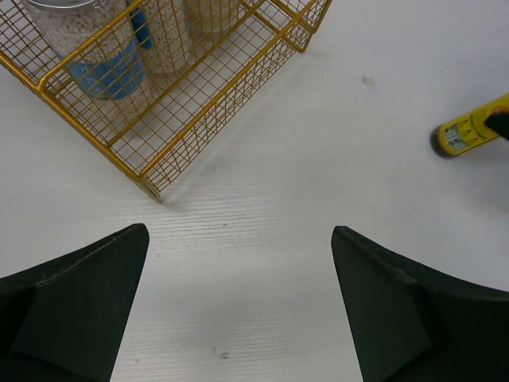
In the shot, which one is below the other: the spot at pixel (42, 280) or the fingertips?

the spot at pixel (42, 280)

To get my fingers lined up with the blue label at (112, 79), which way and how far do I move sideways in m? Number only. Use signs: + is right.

-0.100

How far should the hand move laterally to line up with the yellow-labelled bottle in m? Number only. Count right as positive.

0.236

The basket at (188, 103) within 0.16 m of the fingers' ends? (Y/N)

N

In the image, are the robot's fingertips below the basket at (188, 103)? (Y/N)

Y

